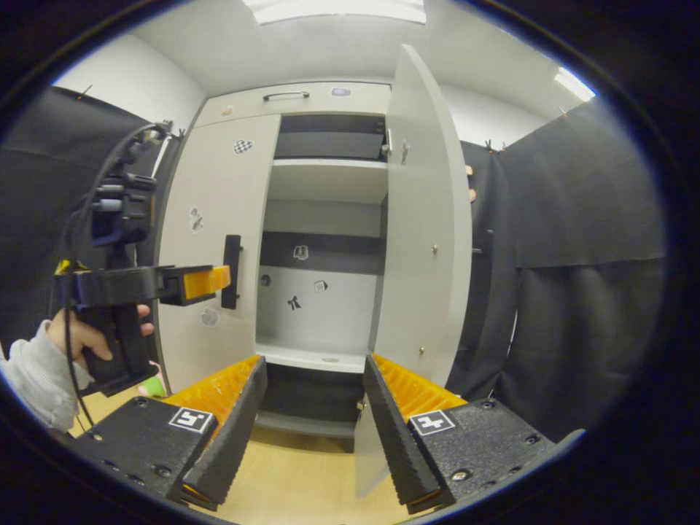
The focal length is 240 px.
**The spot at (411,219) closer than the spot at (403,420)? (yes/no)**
no

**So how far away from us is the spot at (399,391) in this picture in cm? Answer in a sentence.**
Its depth is about 10.3 centimetres.

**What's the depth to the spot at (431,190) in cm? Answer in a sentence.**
The camera is 18.2 centimetres from the spot at (431,190).

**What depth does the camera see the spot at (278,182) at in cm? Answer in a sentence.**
Its depth is about 50.2 centimetres.

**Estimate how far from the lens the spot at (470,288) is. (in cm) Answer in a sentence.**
That's 92.6 centimetres.

